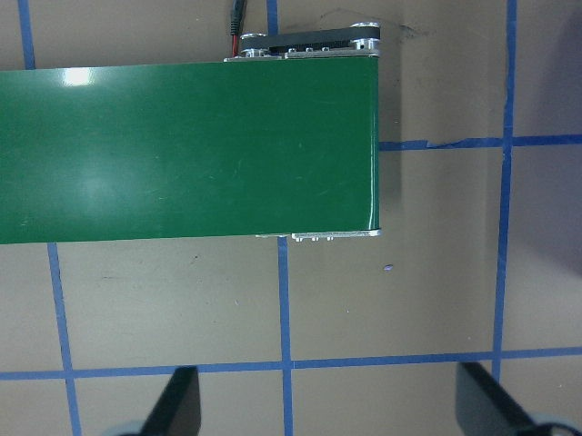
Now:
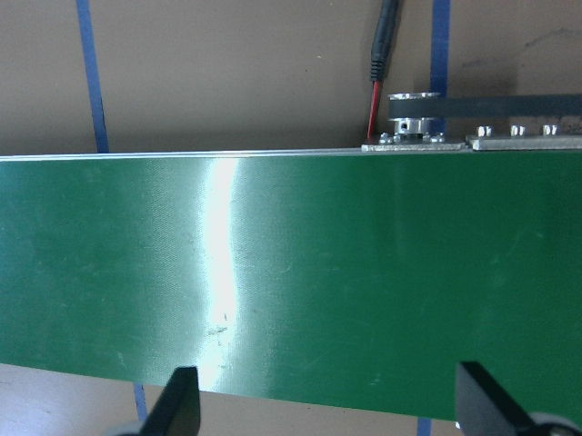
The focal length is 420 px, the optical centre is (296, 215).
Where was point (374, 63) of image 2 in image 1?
[232, 23]
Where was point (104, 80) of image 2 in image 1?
[34, 30]
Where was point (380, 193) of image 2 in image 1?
[236, 85]
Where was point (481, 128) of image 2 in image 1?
[290, 49]
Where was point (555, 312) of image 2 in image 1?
[338, 154]
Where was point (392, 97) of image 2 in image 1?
[243, 37]
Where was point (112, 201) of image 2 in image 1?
[51, 98]
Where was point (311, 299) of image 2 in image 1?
[196, 159]
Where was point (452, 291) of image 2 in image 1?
[281, 145]
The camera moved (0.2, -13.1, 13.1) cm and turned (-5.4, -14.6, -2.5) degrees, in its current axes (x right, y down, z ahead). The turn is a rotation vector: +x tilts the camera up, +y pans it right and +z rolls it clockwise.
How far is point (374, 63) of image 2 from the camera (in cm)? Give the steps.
Same point in image 1: (232, 23)
Lens distortion: small
With the camera's turn undone = (232, 23) rotated by (5.4, 14.6, 2.5) degrees = (349, -27)
Disparity in y = -27 − 63 = -90 px
Pixels from centre = -27 − 215 = -242 px
Depth = (focal length × move down − pixels from centre × move ahead) / disparity = (420 × (-13.1) − (-242) × 13.1) / (-90) = (-5502 − (-3170.2)) / (-90) = -2331.8 / (-90) = 25.9 cm
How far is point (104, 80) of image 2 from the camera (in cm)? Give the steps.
Same point in image 1: (34, 30)
Lens distortion: small
With the camera's turn undone = (34, 30) rotated by (5.4, 14.6, 2.5) degrees = (165, -4)
Disparity in y = -4 − 80 = -84 px
Pixels from centre = -4 − 215 = -219 px
Depth = (focal length × move down − pixels from centre × move ahead) / disparity = (420 × (-13.1) − (-219) × 13.1) / (-84) = (-5502 − (-2868.9)) / (-84) = -2633.1 / (-84) = 31.3 cm
